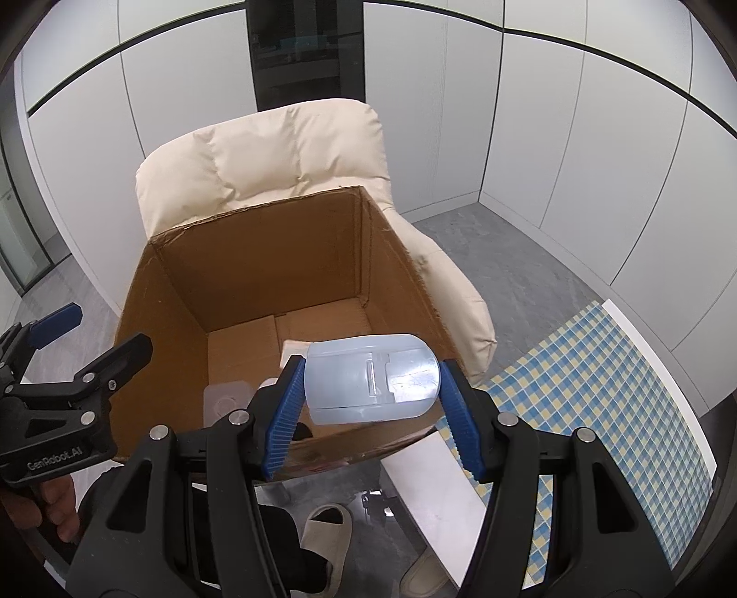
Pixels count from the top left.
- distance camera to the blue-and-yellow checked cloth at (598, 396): 0.31 meters
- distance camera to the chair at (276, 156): 0.48 meters
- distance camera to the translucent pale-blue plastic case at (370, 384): 0.11 meters
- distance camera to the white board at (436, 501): 0.25 meters
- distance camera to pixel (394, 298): 0.34 meters
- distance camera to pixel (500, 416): 0.07 meters
